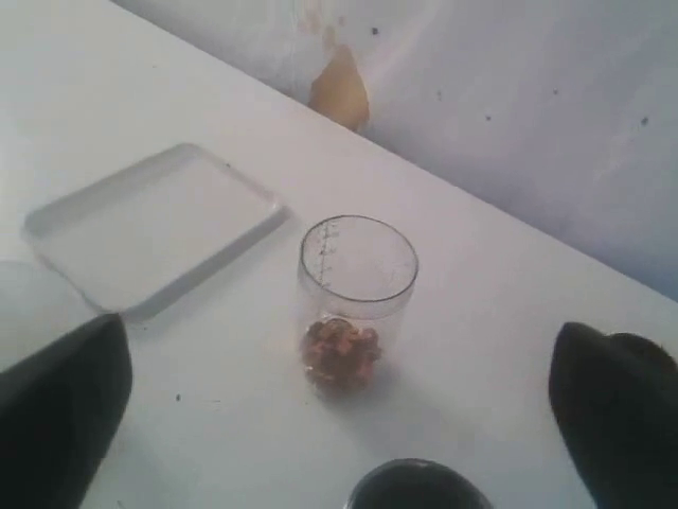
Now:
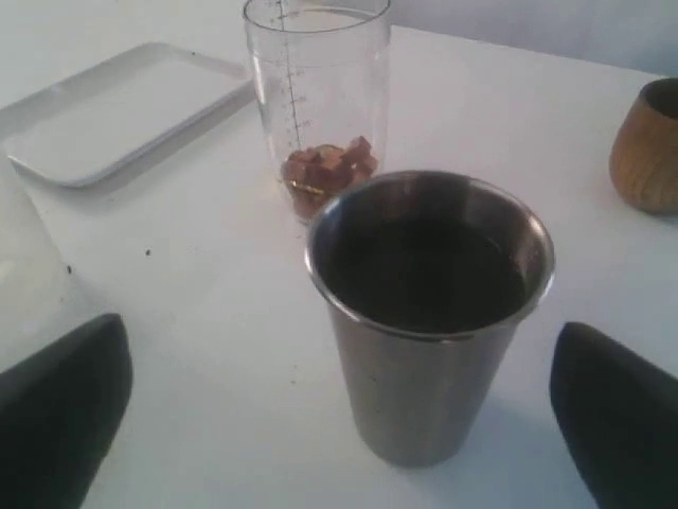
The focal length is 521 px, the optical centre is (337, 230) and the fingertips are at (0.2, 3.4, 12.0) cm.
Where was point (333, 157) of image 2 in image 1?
[346, 339]
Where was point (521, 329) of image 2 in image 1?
out of view
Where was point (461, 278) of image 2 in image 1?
out of view
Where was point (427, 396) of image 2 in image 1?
out of view
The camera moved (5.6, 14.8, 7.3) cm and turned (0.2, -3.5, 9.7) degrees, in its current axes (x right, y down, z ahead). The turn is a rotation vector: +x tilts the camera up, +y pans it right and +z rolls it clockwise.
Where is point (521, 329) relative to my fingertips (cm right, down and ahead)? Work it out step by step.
In image 1: out of view, so can't triangulate
Depth ≈ 31.1 cm
Right of the camera = (x - centre x) · depth / focal length = (521 - 337) · 31.1 / 521 = 11.0 cm
Down from the camera = (y - centre y) · depth / focal length = (329 - 230) · 31.1 / 521 = 5.9 cm
Offset = (right, down, depth) - fingertips = (11.0, 5.9, 31.1) - (0.2, 3.4, 12.0) = (10.8, 2.5, 19.1) cm
If I closed now, would that point be between the fingertips? no
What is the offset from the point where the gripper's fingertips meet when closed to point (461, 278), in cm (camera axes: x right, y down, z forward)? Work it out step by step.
In image 1: out of view, so can't triangulate
Depth ≈ 22.8 cm
Right of the camera = (x - centre x) · depth / focal length = (461 - 337) · 22.8 / 521 = 5.4 cm
Down from the camera = (y - centre y) · depth / focal length = (278 - 230) · 22.8 / 521 = 2.1 cm
Offset = (right, down, depth) - fingertips = (5.4, 2.1, 22.8) - (0.2, 3.4, 12.0) = (5.2, -1.3, 10.8) cm
If I closed now, would that point be between the fingertips? no
